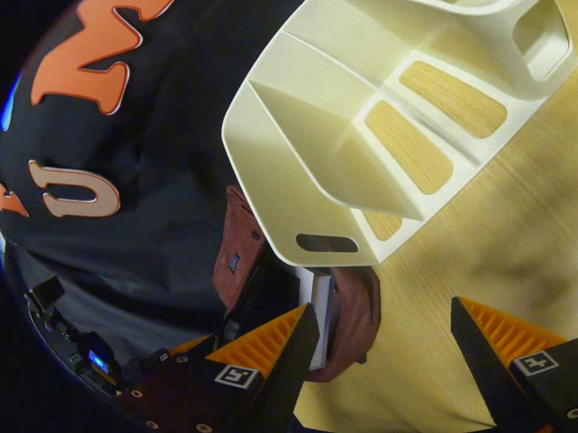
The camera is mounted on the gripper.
What's the depth to the bookshelf at x=336, y=113? In centimetres, please. Format: JSON
=> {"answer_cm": 34.2}
What's the depth to the point at x=390, y=177? In centimetres, please. Format: JSON
=> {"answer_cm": 28.2}
What's the depth to the point at x=357, y=5? In centimetres, please. Format: JSON
=> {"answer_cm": 19.0}
What's the depth to the point at x=300, y=234? In centimetres, please. Format: JSON
=> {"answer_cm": 26.7}
What's the depth to the point at x=167, y=246? In centimetres, please. Format: JSON
=> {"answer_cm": 78.4}
What's the depth to the point at x=154, y=200? In centimetres, please. Format: JSON
=> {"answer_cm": 65.4}
